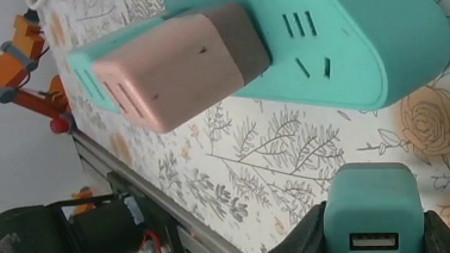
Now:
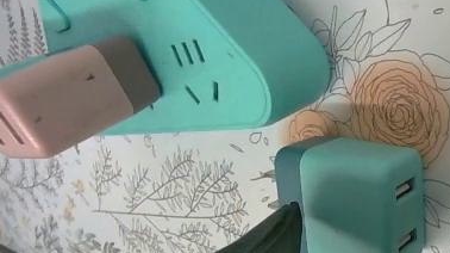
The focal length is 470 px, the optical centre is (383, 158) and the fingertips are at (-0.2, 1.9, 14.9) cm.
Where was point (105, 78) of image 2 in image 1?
[217, 51]
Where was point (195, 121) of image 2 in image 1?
[306, 94]
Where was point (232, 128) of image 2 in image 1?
[344, 106]
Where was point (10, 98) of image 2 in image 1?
[130, 75]
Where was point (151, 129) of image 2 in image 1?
[261, 95]
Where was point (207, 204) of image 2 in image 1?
[312, 166]
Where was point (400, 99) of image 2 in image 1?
out of view
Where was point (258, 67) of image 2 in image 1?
[375, 47]
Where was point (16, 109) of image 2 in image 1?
[135, 86]
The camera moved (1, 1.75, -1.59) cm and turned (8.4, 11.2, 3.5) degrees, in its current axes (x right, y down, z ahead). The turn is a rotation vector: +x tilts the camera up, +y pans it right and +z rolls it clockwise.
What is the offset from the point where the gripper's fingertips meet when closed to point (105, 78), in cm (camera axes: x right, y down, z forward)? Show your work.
In image 1: (217, 51)
Lens distortion: small
Corrected for the turn = (217, 51) rotated by (-8.4, -11.2, -3.5) degrees = (105, 129)
Parallax in y = 129 − 78 = 51 px
Pixels from centre = 129 − 158 = -29 px
Depth = (focal length × move down − pixels from centre × move ahead) ÷ parallax = (470 × 1.75 − (-29) × (-1.59)) ÷ 51 = (822.5 − 46.11) ÷ 51 = 776.39 ÷ 51 = 15.2 cm
Right of the camera = (x − centre x) × depth ÷ focal length = (105 − 383) × 15.2 ÷ 470 = -9.0 cm
Down from the camera = (y − centre y) × depth ÷ focal length = (78 − 158) × 15.2 ÷ 470 = -2.6 cm
From the fingertips = (right, down, depth) − fingertips = (-9.0, -2.6, 15.2) − (-0.2, 1.9, 14.9) = (-8.8, -4.5, 0.3) cm
Between the fingers? no
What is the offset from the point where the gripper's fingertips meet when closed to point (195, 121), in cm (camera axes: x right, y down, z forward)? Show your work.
In image 1: (306, 94)
Lens distortion: small
Corrected for the turn = (306, 94) rotated by (-8.4, -11.2, -3.5) degrees = (206, 170)
Parallax in y = 170 − 121 = 49 px
Pixels from centre = 170 − 158 = 12 px
Depth = (focal length × move down − pixels from centre × move ahead) ÷ parallax = (470 × 1.75 − 12 × (-1.59)) ÷ 49 = (822.5 − (-19.08)) ÷ 49 = 841.58 ÷ 49 = 17.2 cm
Right of the camera = (x − centre x) × depth ÷ focal length = (195 − 383) × 17.2 ÷ 470 = -6.9 cm
Down from the camera = (y − centre y) × depth ÷ focal length = (121 − 158) × 17.2 ÷ 470 = -1.4 cm
From the fingertips = (right, down, depth) − fingertips = (-6.9, -1.4, 17.2) − (-0.2, 1.9, 14.9) = (-6.7, -3.3, 2.3) cm
Between the fingers? no
